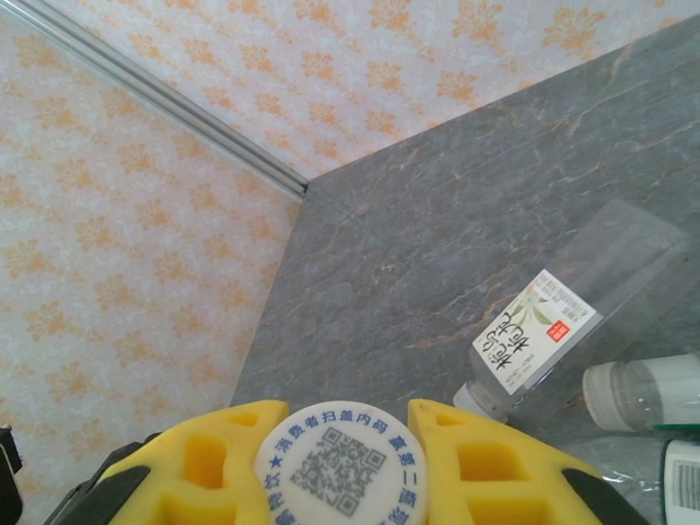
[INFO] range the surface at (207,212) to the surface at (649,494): 73.1 cm
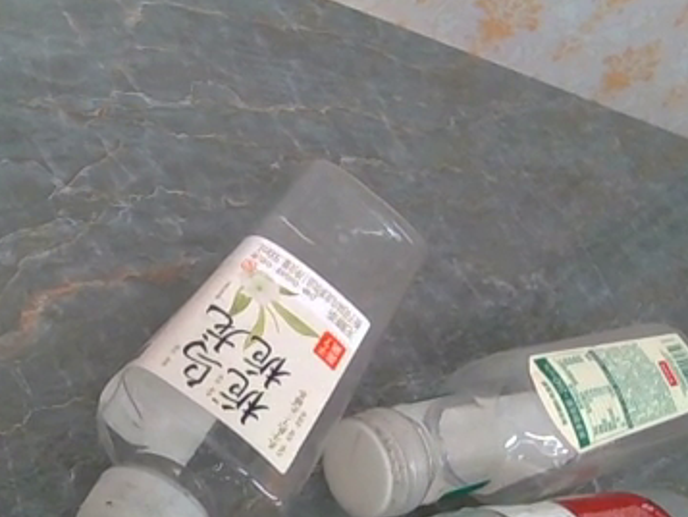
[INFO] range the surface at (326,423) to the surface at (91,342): 9.4 cm
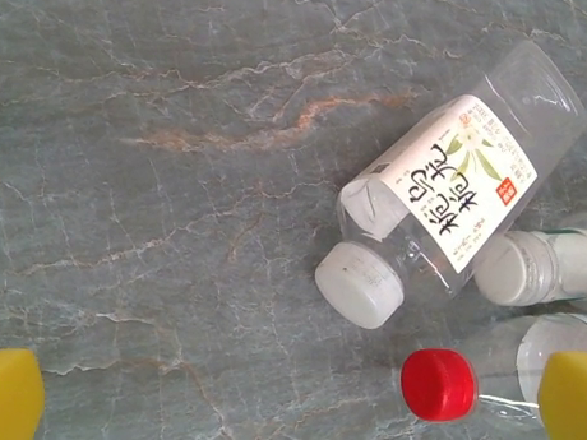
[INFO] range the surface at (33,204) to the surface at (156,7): 11.5 cm
